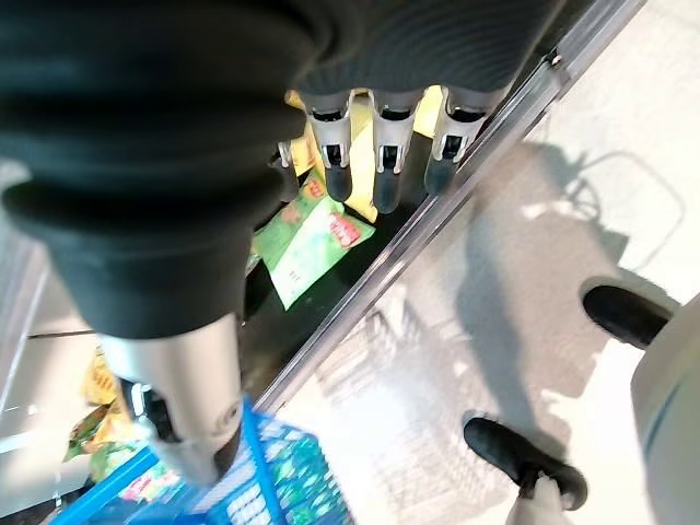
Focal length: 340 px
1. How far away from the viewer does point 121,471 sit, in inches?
12 inches
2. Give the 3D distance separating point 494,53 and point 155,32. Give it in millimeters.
66 millimeters
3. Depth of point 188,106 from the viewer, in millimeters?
46 millimeters
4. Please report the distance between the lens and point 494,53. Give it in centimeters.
7 centimeters
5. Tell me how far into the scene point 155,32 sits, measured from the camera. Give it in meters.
0.04 meters
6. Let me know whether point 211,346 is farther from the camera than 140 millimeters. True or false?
False
